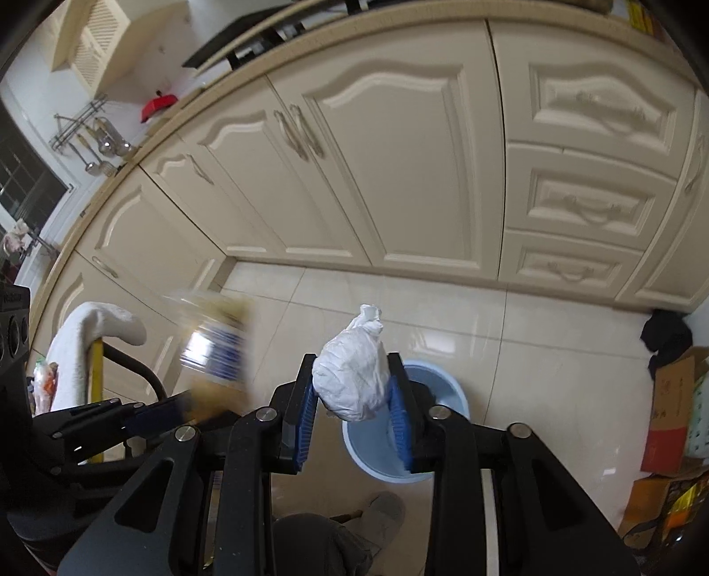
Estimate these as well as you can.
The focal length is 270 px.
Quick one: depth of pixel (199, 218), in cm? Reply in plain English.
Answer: Relative to the camera, pixel (199, 218) sits at a depth of 98.6 centimetres.
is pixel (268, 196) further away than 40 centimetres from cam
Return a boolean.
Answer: True
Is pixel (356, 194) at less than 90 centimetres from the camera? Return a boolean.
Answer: True
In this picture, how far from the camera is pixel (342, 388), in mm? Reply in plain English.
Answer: Pixel (342, 388) is at a depth of 91 millimetres.
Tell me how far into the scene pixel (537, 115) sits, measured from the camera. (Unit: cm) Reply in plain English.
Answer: Pixel (537, 115) sits 27.5 centimetres from the camera.
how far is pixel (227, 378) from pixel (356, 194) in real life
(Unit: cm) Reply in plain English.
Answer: As the crow flies, pixel (356, 194) to pixel (227, 378) is 55.6 centimetres.
